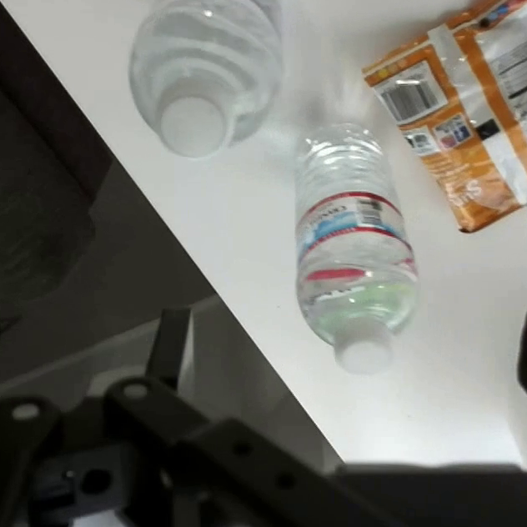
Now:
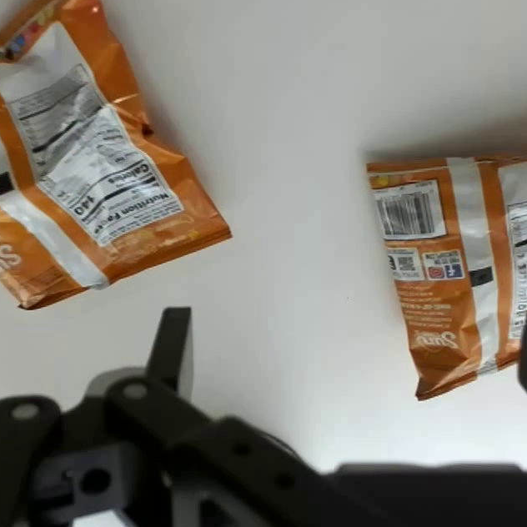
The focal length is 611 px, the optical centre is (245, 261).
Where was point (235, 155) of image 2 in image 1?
out of view
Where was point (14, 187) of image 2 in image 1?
[500, 129]
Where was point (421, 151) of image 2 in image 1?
out of view
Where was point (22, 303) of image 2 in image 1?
[467, 228]
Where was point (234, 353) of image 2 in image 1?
out of view
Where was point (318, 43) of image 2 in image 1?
out of view
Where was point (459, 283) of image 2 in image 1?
out of view
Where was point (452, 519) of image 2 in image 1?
on the gripper
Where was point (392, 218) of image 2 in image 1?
out of view
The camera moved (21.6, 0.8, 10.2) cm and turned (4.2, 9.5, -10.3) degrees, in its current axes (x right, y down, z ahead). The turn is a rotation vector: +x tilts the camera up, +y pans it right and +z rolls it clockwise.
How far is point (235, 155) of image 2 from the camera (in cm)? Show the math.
Same point in image 1: out of view, so can't triangulate
Depth ≈ 33.9 cm
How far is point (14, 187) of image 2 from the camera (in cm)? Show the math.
Same point in image 1: (500, 129)
Lens distortion: small
Without the rotation = (500, 129) rotated by (-4.2, -9.5, 10.3) degrees = (400, 217)
Disparity in x = 400 - 14 = 386 px
Pixels from centre = 400 - 245 = 155 px
Depth = (focal length × move right - pixels from centre × move ahead) / disparity = (611 × 21.6 - 155 × 10.2) / 386 = (13197.6 - 1581) / 386 = 11616.6 / 386 = 30.1 cm
